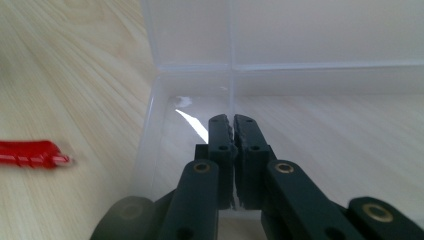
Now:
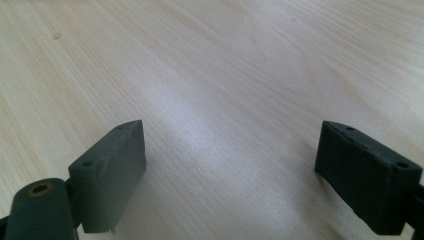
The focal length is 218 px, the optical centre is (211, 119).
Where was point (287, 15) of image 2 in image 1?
out of view
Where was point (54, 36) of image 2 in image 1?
out of view
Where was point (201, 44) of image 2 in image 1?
out of view
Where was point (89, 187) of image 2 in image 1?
on the gripper
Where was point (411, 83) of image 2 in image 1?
out of view
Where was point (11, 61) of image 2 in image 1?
out of view
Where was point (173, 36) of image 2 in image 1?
out of view
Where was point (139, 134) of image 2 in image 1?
on the gripper
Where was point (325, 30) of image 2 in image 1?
out of view
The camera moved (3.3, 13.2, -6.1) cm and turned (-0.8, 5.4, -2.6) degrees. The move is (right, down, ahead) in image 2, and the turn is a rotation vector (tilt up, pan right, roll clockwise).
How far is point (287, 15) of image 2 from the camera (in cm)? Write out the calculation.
Match in image 1: out of view, so can't triangulate
Estimated depth ≈ 15.6 cm
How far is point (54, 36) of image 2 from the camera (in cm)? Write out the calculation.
Match in image 1: out of view, so can't triangulate
Estimated depth ≈ 14.5 cm
